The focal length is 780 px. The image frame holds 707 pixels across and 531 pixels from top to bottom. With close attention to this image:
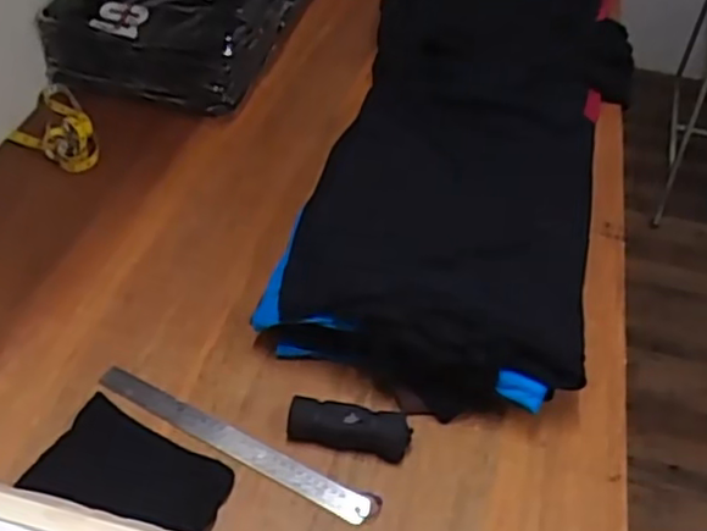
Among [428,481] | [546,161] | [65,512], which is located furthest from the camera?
[546,161]

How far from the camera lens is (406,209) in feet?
4.317

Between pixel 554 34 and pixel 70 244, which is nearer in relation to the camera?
pixel 70 244

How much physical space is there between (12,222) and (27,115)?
0.296 metres

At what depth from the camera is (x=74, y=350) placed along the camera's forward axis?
2.914 ft

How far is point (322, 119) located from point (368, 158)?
0.100 meters

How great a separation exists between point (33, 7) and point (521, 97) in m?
0.753

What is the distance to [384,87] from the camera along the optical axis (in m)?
1.158

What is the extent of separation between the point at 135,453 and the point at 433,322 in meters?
0.329

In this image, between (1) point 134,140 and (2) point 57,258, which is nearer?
(2) point 57,258

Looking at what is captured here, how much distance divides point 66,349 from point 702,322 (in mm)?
1718

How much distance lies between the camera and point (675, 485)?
1719 millimetres

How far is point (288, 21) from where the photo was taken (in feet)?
4.378

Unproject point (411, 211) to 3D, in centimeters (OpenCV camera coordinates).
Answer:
(9.9, -9.2, 132.1)

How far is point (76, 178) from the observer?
1.077m

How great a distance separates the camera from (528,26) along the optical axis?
1266 mm

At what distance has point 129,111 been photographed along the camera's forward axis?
1.192m

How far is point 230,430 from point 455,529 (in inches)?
9.86

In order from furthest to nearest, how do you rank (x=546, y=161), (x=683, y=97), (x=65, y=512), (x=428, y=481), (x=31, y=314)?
1. (x=683, y=97)
2. (x=546, y=161)
3. (x=31, y=314)
4. (x=428, y=481)
5. (x=65, y=512)

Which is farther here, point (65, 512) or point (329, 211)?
point (329, 211)

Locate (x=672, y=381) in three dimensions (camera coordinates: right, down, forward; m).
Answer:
(0.788, 0.286, 1.914)

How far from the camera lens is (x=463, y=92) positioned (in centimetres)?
110.1

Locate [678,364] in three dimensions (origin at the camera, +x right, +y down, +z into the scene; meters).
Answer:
(0.817, 0.248, 1.947)
